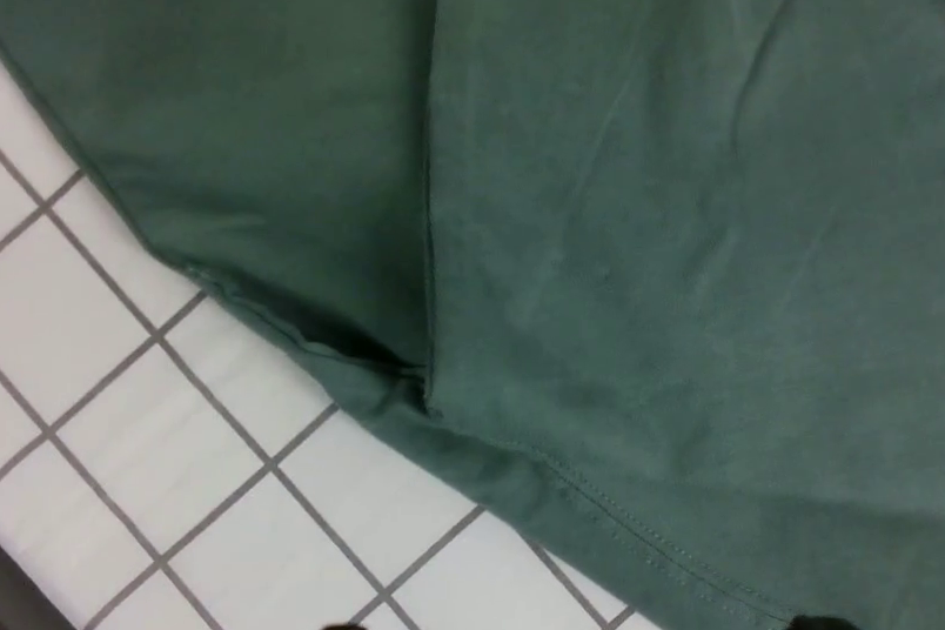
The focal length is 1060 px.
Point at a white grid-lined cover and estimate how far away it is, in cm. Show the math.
Pixel: (122, 448)
Opposite edges: (76, 625), (299, 372)
Size in pixels = sqrt((299 - 76)^2 + (625 - 372)^2) = 337 px
True size ≈ 9.6 cm
Depth = focal length * true size / size in pixels = 1060 * 9.6 / 337 = 30.2 cm
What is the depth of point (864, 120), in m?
0.285
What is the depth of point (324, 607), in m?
0.298
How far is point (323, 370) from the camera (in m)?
0.291
